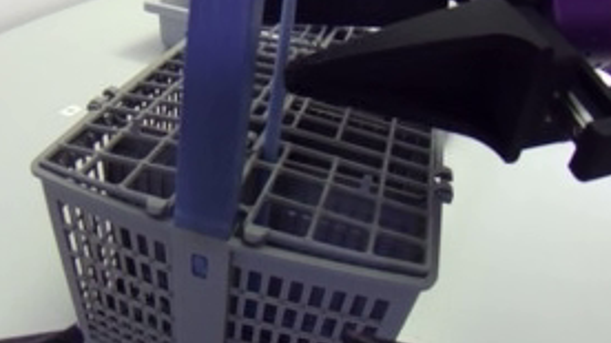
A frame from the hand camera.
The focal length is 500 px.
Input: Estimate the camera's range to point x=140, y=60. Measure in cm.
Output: 53.0 centimetres
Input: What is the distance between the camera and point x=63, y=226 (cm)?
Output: 18.1 centimetres
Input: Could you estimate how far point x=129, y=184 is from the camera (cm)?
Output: 16.6 centimetres
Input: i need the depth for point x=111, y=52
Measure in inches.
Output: 21.5 inches
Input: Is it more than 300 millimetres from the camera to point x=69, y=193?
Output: Nope
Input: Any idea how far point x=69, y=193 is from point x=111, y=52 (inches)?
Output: 16.9 inches
